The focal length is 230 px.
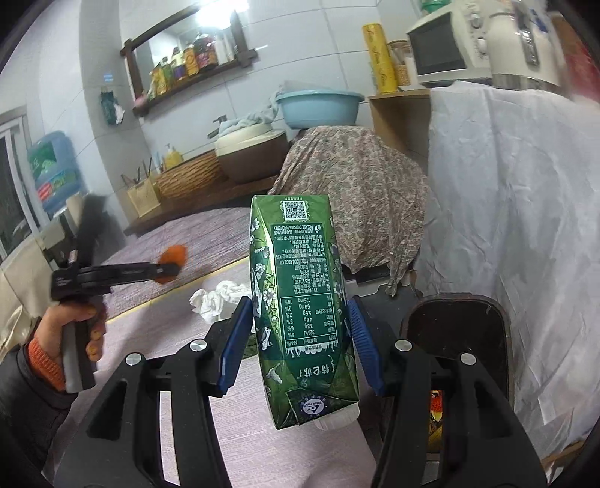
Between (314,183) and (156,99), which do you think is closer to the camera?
(314,183)

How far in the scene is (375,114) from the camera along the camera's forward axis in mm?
1017

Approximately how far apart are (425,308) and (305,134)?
2.146 feet

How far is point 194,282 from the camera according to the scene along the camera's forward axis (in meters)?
0.33

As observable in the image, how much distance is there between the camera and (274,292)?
99mm

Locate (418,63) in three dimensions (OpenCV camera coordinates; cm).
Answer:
(42.3, -64.3, 55.8)

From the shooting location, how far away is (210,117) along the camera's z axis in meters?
1.02

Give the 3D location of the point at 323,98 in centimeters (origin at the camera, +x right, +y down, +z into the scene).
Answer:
(7.7, -48.7, 67.3)

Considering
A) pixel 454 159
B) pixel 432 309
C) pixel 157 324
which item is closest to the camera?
pixel 157 324

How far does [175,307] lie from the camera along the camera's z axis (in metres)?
0.29

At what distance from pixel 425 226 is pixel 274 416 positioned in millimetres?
748

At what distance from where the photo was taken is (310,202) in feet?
0.40

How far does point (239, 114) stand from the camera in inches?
40.43

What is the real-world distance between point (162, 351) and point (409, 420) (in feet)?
0.92

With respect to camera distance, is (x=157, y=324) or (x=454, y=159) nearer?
(x=157, y=324)

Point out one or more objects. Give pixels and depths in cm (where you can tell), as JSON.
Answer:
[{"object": "dark bin", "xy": [457, 323], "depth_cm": 37.5}, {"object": "white sheet", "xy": [525, 225]}, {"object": "peel", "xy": [173, 255], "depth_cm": 25.0}, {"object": "green drink carton", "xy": [300, 300], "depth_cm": 9.9}]

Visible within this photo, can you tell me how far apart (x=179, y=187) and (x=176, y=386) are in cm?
90.9

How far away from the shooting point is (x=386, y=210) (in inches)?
31.24
